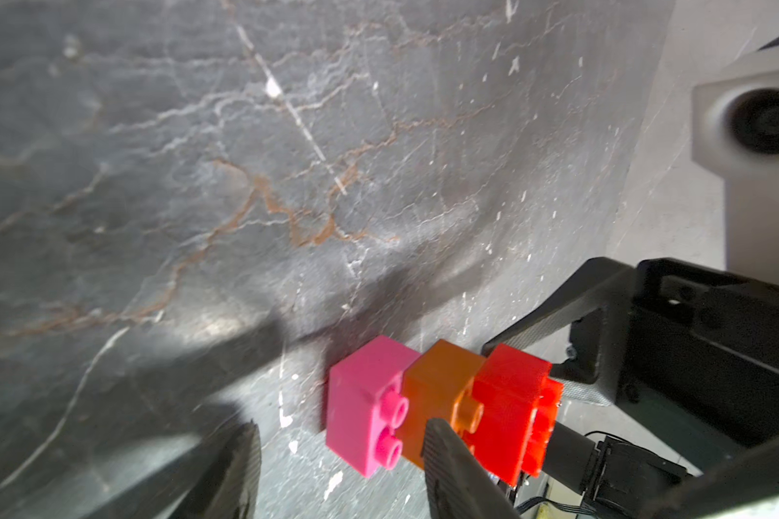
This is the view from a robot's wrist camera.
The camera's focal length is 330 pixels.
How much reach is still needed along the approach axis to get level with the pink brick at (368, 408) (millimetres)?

7

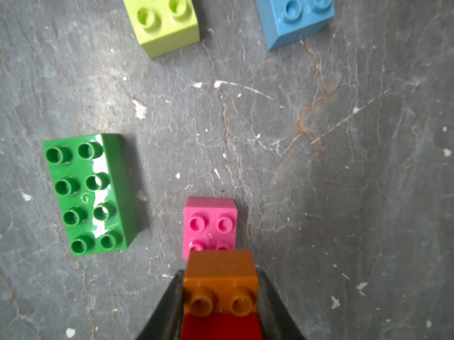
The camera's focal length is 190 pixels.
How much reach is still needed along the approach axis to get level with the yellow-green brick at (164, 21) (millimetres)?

53

